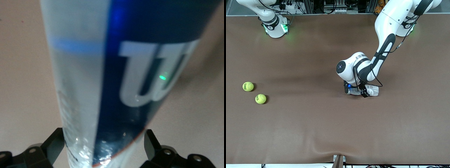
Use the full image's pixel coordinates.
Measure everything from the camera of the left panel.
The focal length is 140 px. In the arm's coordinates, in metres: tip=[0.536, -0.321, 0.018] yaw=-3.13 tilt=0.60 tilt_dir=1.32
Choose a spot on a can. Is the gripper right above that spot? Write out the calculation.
Can: at (122, 70)
Going straight down, the gripper lands at: (104, 136)
Offset right in the picture: about 0.018 m
Offset up in the picture: about 0.089 m
Picture right, in the arm's axes = (cos(yaw), sin(yaw)) = (cos(-3.13), sin(-3.13)) = (-1.000, -0.012)
Picture up, in the arm's axes = (-sin(yaw), cos(yaw)) = (0.012, -1.000)
Move = offset right * picture right + offset up * picture up = 0.018 * (-1.000, -0.012) + 0.089 * (0.012, -1.000) = (-0.017, -0.089) m
New position = tip + move = (0.536, -0.321) + (-0.017, -0.089) = (0.519, -0.410) m
Length of the move = sqrt((-0.017)^2 + (-0.089)^2) = 0.091 m
Lined up (within 0.02 m)? 0.091 >= 0.02, so no
